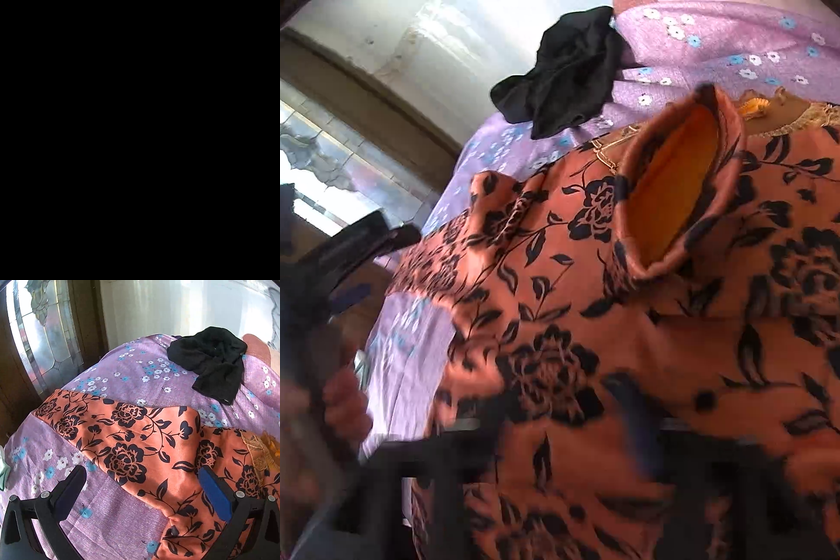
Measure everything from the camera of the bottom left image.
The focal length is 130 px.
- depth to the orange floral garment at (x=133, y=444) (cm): 22.8
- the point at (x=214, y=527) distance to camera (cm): 12.0
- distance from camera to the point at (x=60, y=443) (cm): 23.7
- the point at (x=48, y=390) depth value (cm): 61.4
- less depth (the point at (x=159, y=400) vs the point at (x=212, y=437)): point at (x=212, y=437)
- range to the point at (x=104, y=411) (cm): 28.9
